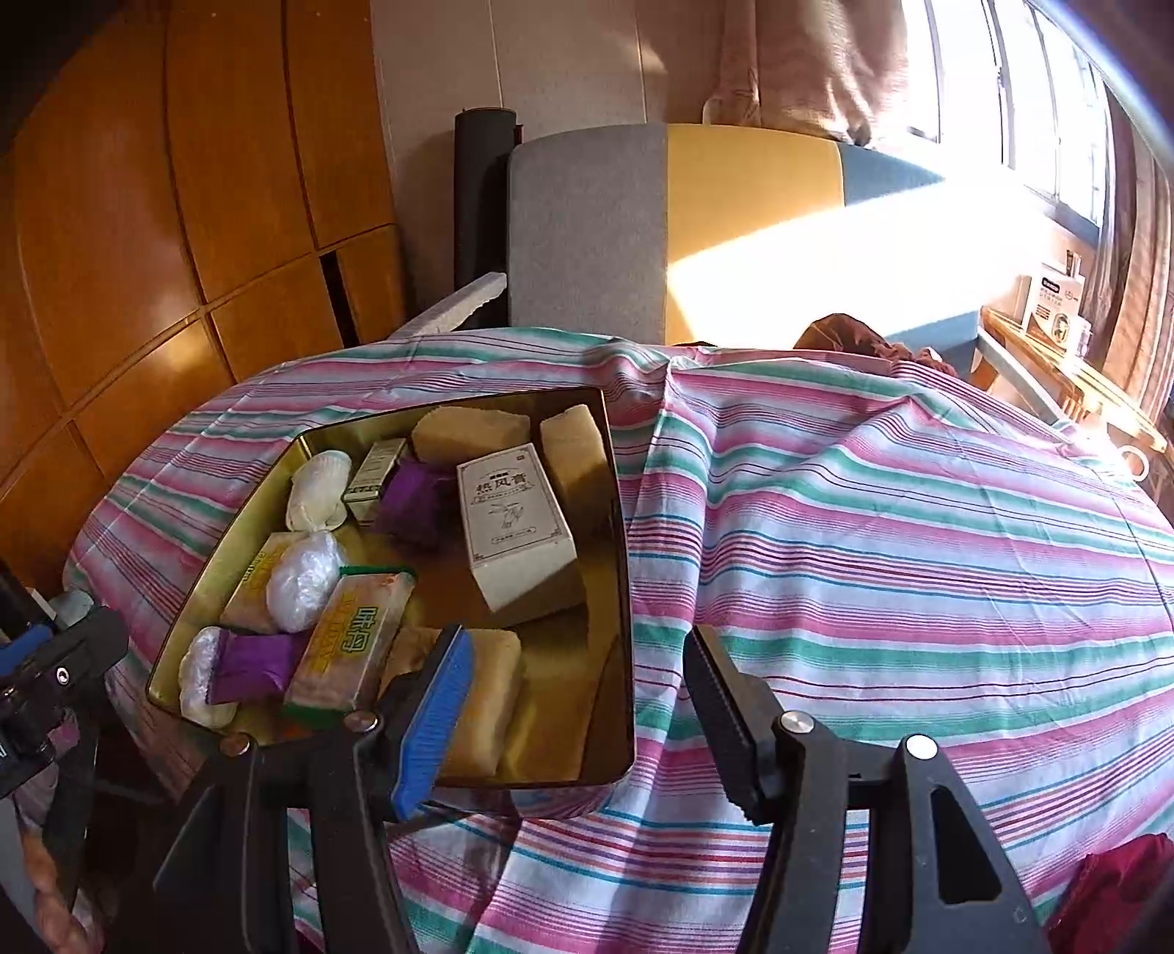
<question>Should the camera pan left to bring the purple pouch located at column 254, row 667 to the centre of the shot?
[a] yes
[b] no</question>
<answer>[a]</answer>
<question>On which side should I place a label so it sits over the purple pouch, right or left?
[a] left
[b] right</question>
<answer>[a]</answer>
